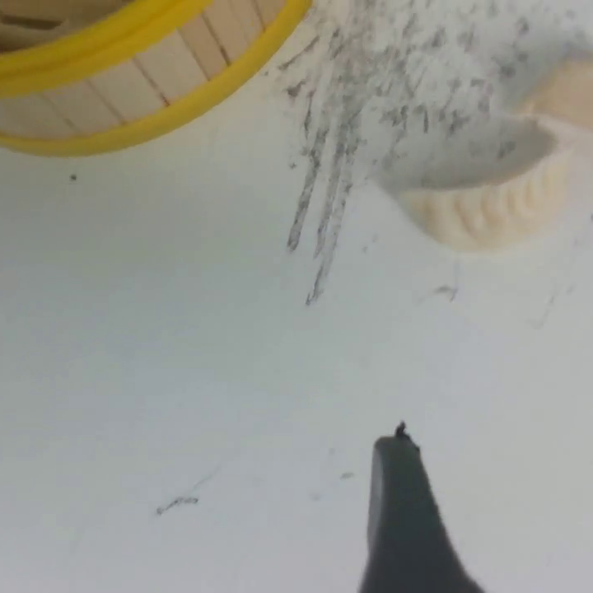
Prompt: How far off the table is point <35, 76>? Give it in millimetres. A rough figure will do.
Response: 63 millimeters.

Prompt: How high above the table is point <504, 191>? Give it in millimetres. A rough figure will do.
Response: 29 millimeters.

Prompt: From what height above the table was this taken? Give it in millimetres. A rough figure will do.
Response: 268 millimeters.

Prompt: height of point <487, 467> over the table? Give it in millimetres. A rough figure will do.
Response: 0 millimeters.

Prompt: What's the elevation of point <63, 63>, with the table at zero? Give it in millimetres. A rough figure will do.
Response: 64 millimeters.

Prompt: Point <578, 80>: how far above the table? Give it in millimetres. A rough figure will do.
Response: 22 millimeters.

